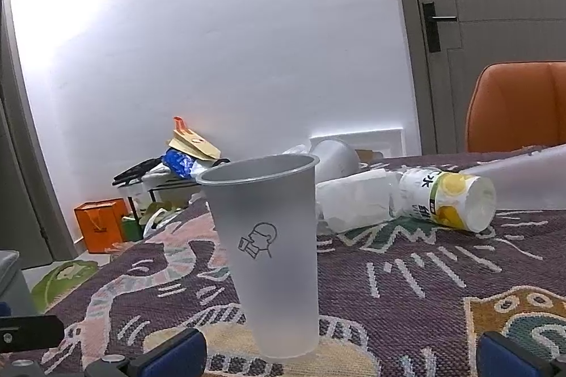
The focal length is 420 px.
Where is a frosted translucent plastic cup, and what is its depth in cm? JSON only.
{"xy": [262, 202], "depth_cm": 25.0}
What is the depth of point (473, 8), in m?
1.56
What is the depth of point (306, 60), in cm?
183.5
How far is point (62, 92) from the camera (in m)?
2.20
